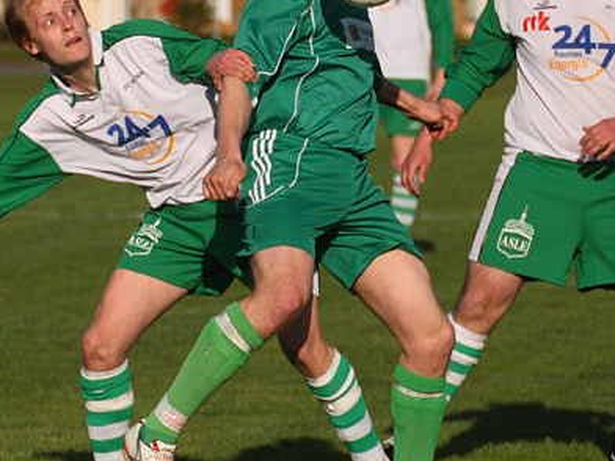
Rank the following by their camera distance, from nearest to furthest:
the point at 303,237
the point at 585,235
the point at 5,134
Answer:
the point at 303,237
the point at 585,235
the point at 5,134

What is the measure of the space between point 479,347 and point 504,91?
4728cm

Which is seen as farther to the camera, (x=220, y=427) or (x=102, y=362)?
(x=220, y=427)

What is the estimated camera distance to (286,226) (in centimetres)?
1099

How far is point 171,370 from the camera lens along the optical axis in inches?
714

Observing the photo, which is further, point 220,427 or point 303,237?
point 220,427

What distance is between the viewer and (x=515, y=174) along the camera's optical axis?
1386 centimetres

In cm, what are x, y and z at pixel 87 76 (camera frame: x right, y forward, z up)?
(-79, 1171, 55)

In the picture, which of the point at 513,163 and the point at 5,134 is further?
the point at 5,134

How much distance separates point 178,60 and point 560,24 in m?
2.31

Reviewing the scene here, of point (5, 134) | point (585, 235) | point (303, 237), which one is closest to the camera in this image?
point (303, 237)

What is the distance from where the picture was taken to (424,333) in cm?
1139

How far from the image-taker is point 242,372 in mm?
18240

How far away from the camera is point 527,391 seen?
55.4 feet

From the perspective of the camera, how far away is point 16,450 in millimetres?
14578

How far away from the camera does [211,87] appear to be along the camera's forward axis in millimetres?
12011

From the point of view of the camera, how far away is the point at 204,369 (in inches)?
419

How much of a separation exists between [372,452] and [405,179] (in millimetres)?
1709

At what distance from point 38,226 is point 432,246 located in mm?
4496

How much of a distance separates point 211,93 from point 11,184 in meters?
0.81

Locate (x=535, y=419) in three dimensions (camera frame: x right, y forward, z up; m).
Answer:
(1.09, 15.69, -0.91)

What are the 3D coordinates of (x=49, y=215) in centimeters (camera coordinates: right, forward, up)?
(-242, 3071, 14)

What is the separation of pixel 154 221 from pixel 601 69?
7.64 feet
